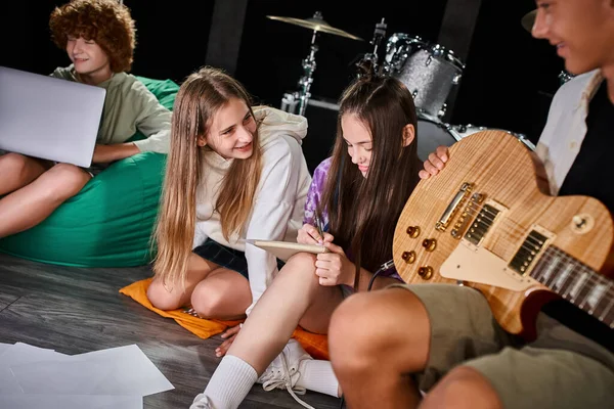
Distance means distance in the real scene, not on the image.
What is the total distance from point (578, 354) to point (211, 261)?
1.54m

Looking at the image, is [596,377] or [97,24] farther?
[97,24]

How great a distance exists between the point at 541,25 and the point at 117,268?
1.99 meters

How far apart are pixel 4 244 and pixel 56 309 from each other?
56cm

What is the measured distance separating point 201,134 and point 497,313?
49.2 inches

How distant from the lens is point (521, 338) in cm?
122

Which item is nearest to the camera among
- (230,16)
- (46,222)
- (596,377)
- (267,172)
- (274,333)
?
(596,377)

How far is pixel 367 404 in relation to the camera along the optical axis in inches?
48.2

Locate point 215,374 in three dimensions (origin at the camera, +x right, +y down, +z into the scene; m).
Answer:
(-0.24, 0.44, 1.61)

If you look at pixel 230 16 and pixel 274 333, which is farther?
pixel 230 16

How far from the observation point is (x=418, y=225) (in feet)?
4.85

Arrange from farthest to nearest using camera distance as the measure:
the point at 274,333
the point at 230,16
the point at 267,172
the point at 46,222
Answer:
the point at 230,16
the point at 46,222
the point at 267,172
the point at 274,333

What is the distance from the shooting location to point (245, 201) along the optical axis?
6.93 ft

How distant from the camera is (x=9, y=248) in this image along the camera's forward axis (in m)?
2.49

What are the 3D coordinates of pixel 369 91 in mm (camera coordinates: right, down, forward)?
(181, -325, 1772)

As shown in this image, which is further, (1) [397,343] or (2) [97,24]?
(2) [97,24]

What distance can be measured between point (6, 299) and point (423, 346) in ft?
5.10

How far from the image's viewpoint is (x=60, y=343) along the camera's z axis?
189 cm

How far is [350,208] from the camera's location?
187 centimetres

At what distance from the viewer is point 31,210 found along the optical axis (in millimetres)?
2369

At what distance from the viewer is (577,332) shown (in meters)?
1.14

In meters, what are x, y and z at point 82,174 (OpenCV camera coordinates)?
(-0.89, -0.12, 2.45)

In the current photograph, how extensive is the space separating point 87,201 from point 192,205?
62 centimetres
